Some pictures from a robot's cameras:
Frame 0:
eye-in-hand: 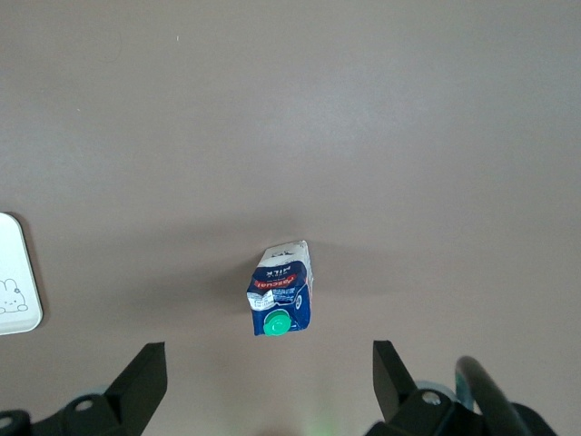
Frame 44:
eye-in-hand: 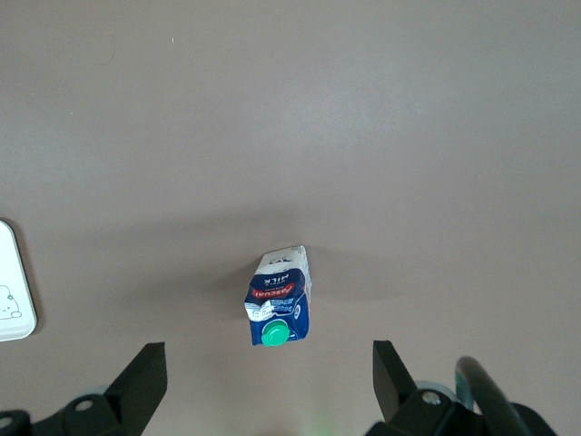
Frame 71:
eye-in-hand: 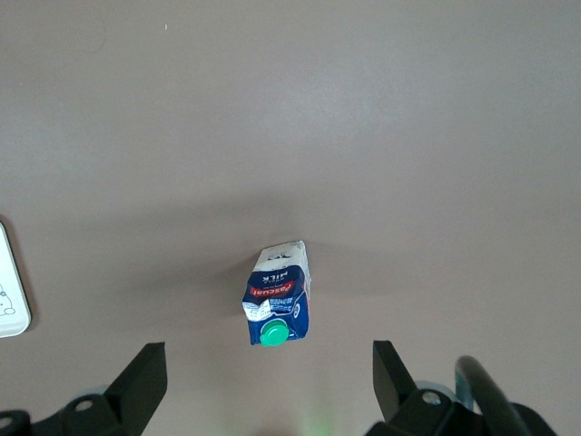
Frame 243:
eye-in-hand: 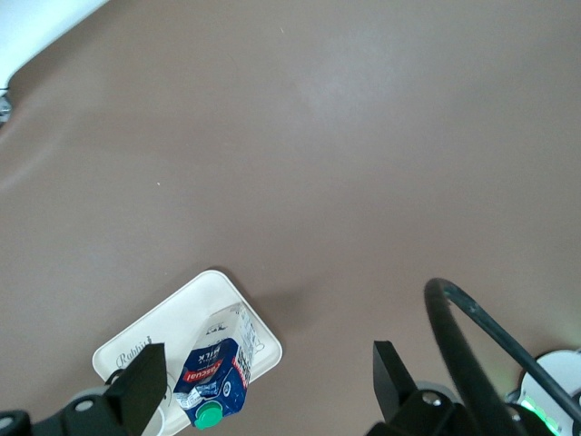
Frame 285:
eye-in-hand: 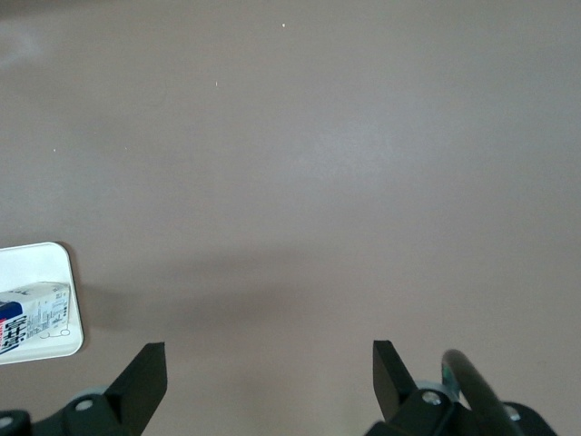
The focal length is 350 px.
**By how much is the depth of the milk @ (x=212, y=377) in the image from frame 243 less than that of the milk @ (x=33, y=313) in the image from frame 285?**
15.5 cm

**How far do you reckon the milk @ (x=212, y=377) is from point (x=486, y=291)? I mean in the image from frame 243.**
51.0 cm

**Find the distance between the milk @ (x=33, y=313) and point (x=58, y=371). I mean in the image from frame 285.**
18.9 cm

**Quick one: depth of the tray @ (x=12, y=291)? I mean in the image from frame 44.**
61.7 cm

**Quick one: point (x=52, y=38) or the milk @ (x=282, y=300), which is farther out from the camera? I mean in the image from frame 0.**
point (x=52, y=38)

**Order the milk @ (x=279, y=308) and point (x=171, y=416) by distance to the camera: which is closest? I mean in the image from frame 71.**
the milk @ (x=279, y=308)

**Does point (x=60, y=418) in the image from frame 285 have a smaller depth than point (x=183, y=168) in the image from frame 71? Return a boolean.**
true

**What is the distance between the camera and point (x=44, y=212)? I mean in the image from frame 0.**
61.5 cm

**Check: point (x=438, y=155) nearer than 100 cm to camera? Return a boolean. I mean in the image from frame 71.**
true

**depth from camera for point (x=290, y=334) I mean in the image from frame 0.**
65.4 cm

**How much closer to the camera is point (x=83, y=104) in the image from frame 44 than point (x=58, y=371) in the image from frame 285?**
11.3 cm

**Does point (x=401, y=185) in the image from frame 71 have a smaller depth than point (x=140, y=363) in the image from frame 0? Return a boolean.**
false

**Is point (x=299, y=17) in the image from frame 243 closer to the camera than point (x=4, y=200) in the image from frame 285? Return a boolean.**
true

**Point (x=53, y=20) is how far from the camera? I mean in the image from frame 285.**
63.6 cm

